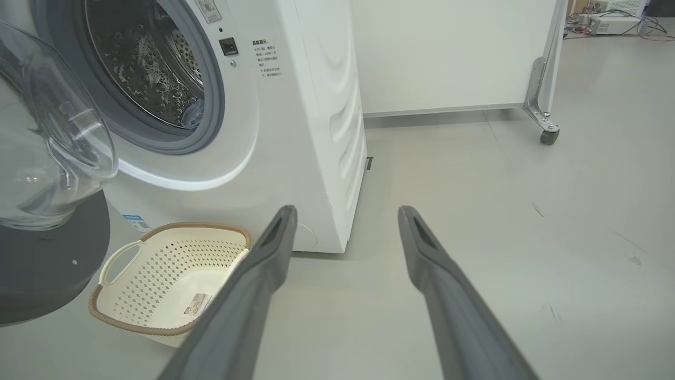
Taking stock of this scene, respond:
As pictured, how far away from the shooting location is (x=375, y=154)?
1.02m

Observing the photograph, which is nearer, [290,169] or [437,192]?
[290,169]

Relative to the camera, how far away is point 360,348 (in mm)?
492

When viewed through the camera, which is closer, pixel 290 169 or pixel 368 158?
pixel 290 169

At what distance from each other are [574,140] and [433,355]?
2.994 ft

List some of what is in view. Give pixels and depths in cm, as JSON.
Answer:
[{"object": "caster", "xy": [548, 138], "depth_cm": 85.0}, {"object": "white panel", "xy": [448, 53], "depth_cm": 88.6}]

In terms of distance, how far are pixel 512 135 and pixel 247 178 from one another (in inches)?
38.01

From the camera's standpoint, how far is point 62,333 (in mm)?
627

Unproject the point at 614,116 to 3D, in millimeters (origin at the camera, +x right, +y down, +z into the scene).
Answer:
(1061, -360, 925)

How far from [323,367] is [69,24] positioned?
0.76 m

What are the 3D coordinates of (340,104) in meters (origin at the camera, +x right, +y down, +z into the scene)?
(0.009, -0.247, 0.596)

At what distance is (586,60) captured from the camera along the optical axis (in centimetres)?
140.5

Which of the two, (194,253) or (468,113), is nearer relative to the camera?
(194,253)

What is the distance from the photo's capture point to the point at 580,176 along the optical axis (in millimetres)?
724

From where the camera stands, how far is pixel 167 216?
2.201 ft

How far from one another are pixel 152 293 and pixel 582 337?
907mm

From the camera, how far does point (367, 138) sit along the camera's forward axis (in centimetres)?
115.0

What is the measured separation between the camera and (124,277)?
1.864 feet
